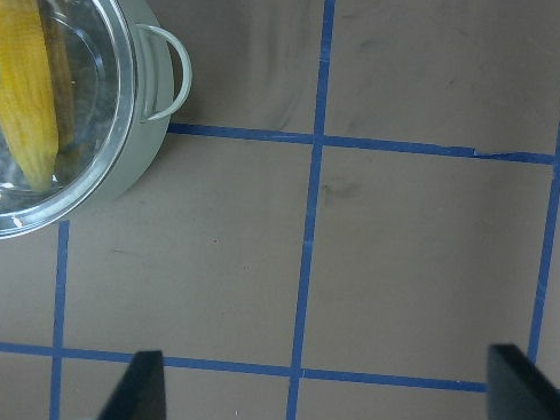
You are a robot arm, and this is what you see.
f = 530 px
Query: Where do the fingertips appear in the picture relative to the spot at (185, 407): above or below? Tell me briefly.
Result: The fingertips appear above the spot at (185, 407) in the picture.
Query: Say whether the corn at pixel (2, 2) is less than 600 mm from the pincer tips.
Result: yes
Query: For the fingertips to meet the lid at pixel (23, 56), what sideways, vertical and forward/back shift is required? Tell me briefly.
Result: 214 mm to the left, 117 mm up and 264 mm forward, gripper frame.
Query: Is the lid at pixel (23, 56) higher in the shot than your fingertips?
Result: Yes.
